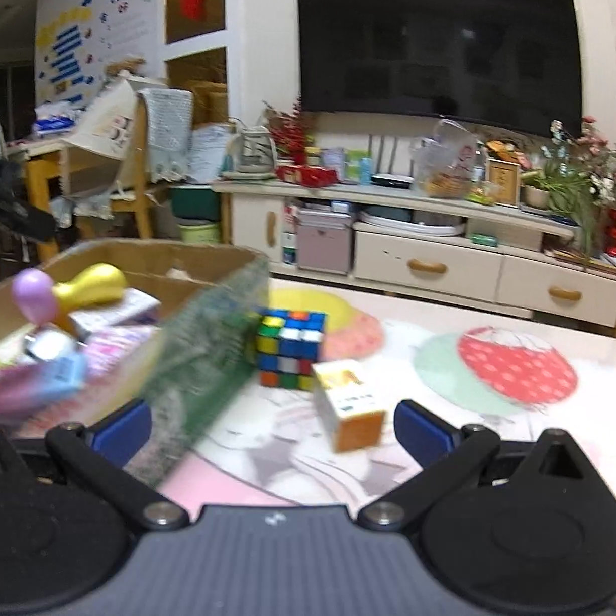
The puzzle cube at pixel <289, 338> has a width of 50 mm.
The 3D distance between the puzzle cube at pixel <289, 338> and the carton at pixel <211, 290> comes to 81 mm.
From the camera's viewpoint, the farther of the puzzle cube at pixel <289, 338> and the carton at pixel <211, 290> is the puzzle cube.
